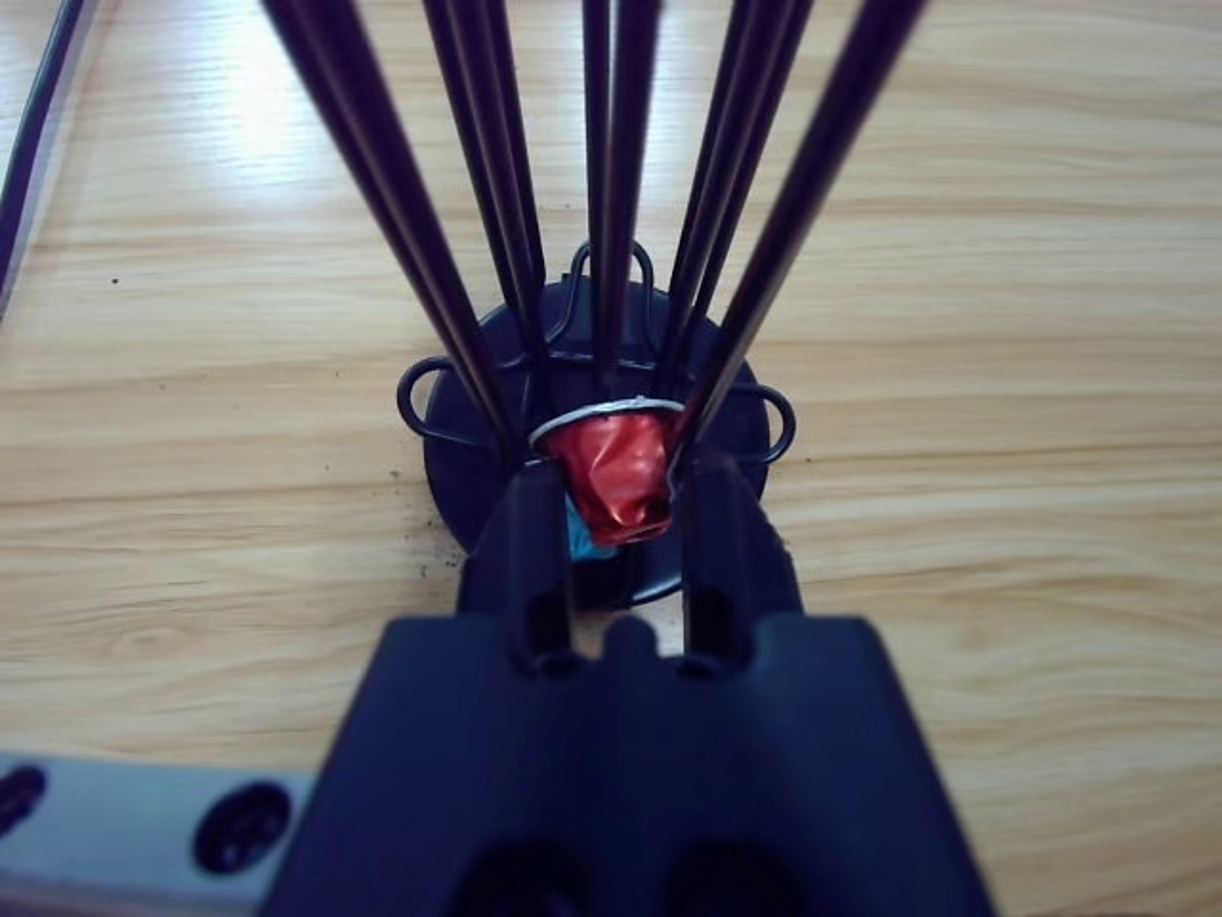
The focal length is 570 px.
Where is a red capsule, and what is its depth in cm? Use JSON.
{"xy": [617, 455], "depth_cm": 11.5}
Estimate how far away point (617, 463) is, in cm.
11.5
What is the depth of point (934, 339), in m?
0.208
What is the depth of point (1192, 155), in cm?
24.0
